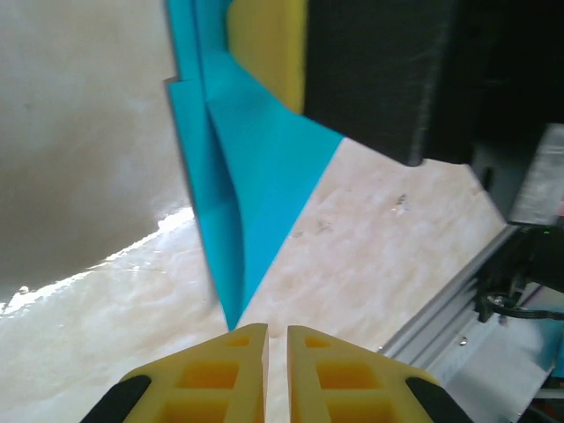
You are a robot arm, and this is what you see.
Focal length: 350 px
camera depth of pixel column 323, row 174	0.158 meters
depth at pixel column 279, row 144	0.136 meters
depth reading for pixel column 122, row 33	0.095 meters
pixel column 346, row 387 z distance from camera	0.071 meters
